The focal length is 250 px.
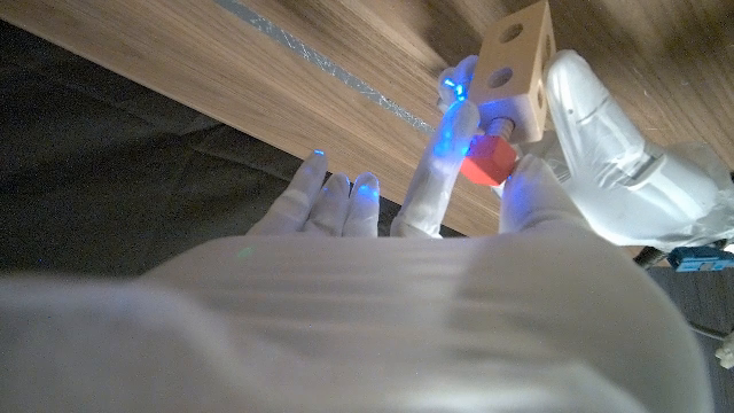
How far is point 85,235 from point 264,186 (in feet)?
0.828

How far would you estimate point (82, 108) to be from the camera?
1.255ft

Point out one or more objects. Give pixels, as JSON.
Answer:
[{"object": "screw", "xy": [487, 158]}, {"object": "wooden block", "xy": [510, 62]}]

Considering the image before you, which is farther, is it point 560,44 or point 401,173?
point 401,173

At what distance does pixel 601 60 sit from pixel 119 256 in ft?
2.054

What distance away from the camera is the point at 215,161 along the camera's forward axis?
459 mm

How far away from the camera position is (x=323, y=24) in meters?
0.250

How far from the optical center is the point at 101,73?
15.38 inches

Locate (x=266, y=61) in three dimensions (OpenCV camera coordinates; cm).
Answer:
(-12.7, -17.2, 31.0)

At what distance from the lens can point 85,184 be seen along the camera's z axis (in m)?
0.373

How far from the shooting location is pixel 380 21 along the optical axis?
23.6cm

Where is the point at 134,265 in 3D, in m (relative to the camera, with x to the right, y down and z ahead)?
(-0.360, 0.071, 0.389)

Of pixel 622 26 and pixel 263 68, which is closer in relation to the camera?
pixel 622 26

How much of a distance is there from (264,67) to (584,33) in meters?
0.329

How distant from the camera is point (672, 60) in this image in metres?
0.211

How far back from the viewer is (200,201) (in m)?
0.440

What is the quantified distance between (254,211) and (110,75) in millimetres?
280

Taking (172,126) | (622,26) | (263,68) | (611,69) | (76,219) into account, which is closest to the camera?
(622,26)
